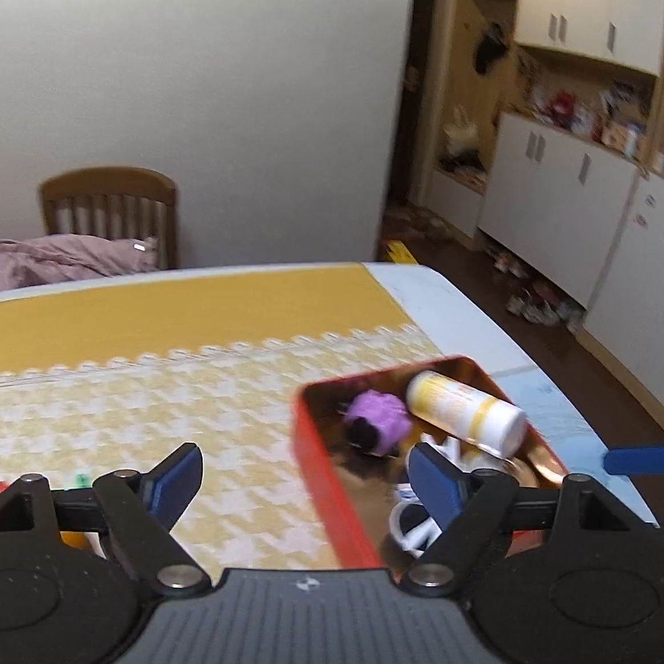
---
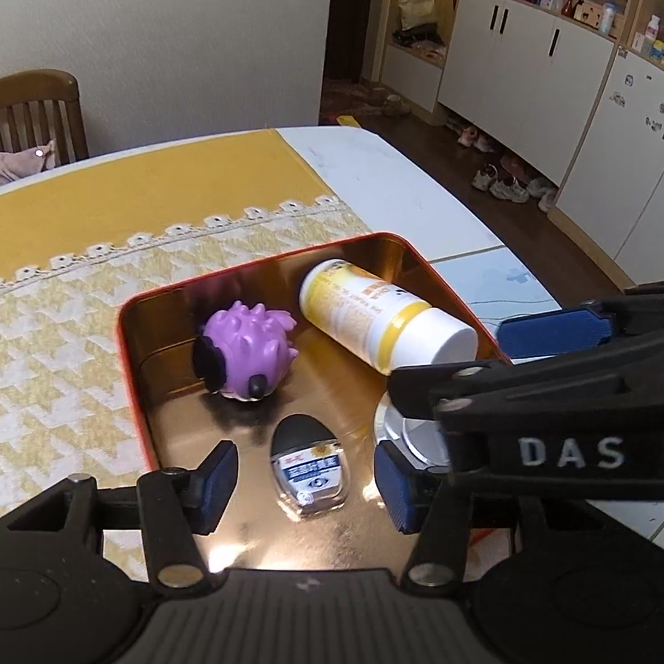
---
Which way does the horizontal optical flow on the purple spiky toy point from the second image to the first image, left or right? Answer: right
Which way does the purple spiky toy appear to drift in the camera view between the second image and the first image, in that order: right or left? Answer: right
